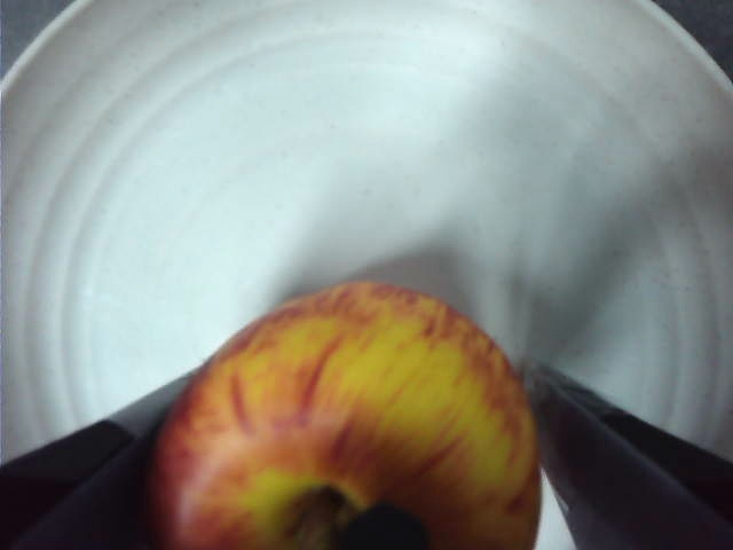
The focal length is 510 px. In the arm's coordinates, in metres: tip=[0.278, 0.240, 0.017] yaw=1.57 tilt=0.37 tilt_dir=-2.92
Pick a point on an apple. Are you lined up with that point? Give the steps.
Apple: pixel (362, 395)
Going straight down, the gripper lands at: (375, 373)
Offset right in the image ≈ 0.003 m
Offset up in the image ≈ 0.009 m (measured in the arm's xy plane; from this camera angle, the point appears below the landing spot)
Image right, in the arm's axes = (cos(yaw), sin(yaw)) = (cos(1.57), sin(1.57)) = (0.001, 1.000)
Image up, in the arm's axes = (-sin(yaw), cos(yaw)) = (-1.000, 0.001)
Move = offset right × image right + offset up × image up = 0.003 × (0.001, 1.000) + 0.009 × (-1.000, 0.001) = (-0.009, 0.003) m
Target = tip + move = (0.278, 0.240) + (-0.009, 0.003) = (0.269, 0.243) m
Distance to move = √((-0.009)² + 0.003²) = 0.009 m
Lined up (within 0.02 m)? 0.009 < 0.02, so yes
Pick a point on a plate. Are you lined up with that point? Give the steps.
Plate: pixel (520, 160)
Going straight down, the gripper lands at: (375, 373)
Offset right in the image ≈ 0.035 m
Offset up in the image ≈ 0.054 m
Image right, in the arm's axes = (cos(yaw), sin(yaw)) = (cos(1.57), sin(1.57)) = (0.001, 1.000)
Image up, in the arm's axes = (-sin(yaw), cos(yaw)) = (-1.000, 0.001)
Move = offset right × image right + offset up × image up = 0.035 × (0.001, 1.000) + 0.054 × (-1.000, 0.001) = (-0.054, 0.035) m
Target = tip + move = (0.278, 0.240) + (-0.054, 0.035) = (0.224, 0.275) m
Distance to move = √((-0.054)² + 0.035²) = 0.064 m
Lined up (within 0.02 m)? 0.064 ≥ 0.02, so no
